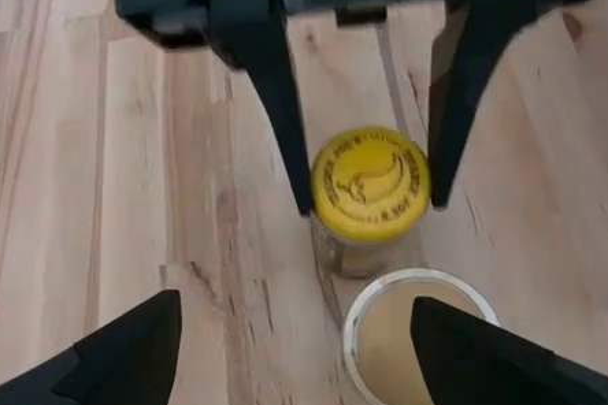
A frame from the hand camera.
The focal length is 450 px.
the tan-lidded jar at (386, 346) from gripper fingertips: 7.3 cm
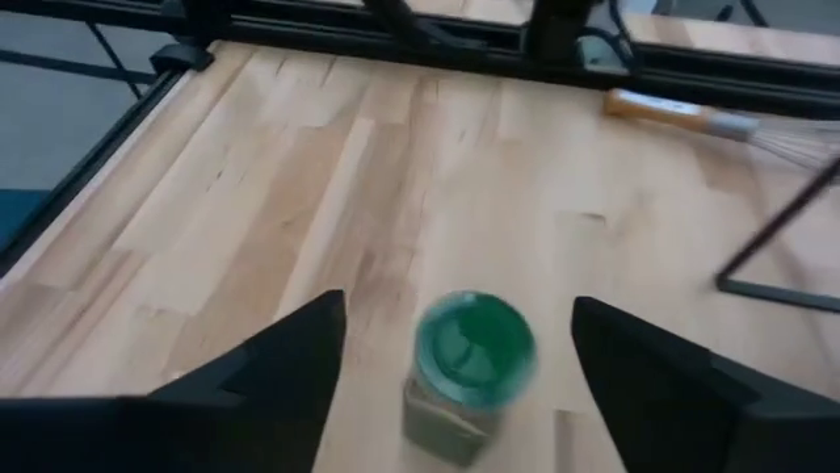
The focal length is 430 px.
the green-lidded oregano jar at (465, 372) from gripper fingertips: 5.0 cm
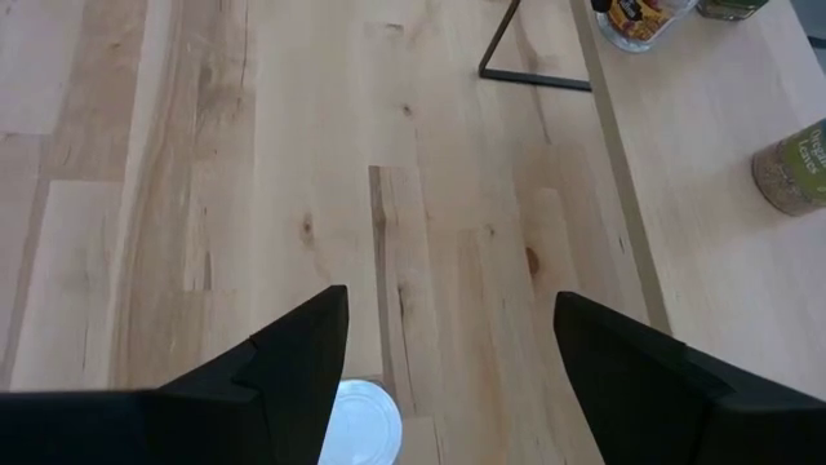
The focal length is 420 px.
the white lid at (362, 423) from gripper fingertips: 10.6 cm
